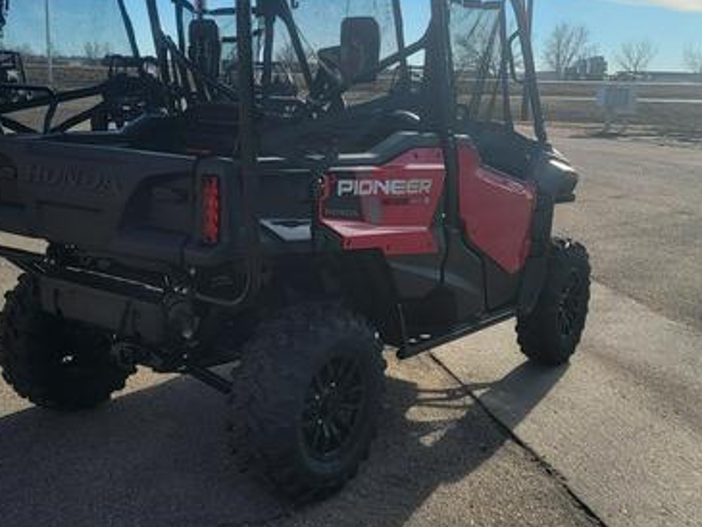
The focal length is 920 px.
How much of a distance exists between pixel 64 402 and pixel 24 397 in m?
0.20

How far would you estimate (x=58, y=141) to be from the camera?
3.98 m

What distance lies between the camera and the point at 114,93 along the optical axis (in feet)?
15.5

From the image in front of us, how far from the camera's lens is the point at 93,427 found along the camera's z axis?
4.41 metres

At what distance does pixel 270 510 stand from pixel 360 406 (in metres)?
0.58

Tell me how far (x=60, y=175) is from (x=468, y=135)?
2.09 meters

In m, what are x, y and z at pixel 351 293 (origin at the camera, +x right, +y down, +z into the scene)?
(0.00, 0.13, 4.16)

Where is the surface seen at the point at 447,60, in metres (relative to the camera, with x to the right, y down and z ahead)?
(0.45, -0.96, 4.34)

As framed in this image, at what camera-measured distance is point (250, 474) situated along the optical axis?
359 cm

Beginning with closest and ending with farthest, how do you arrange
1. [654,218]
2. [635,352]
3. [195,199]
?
[195,199] < [635,352] < [654,218]

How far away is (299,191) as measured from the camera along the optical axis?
11.4 feet

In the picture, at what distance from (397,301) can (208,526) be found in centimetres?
130

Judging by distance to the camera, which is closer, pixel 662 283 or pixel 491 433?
pixel 491 433

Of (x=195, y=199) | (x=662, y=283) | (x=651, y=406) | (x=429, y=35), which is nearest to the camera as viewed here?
(x=195, y=199)

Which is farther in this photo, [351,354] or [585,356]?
[585,356]

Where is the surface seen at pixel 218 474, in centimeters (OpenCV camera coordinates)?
(-57, 91, 397)

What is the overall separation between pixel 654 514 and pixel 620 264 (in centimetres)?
523

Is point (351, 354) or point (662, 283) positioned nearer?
point (351, 354)

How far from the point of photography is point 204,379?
3.93m

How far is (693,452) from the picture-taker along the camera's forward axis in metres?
4.51

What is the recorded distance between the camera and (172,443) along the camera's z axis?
4269mm

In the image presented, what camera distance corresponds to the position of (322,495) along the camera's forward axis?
12.3 ft

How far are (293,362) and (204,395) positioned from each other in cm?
158
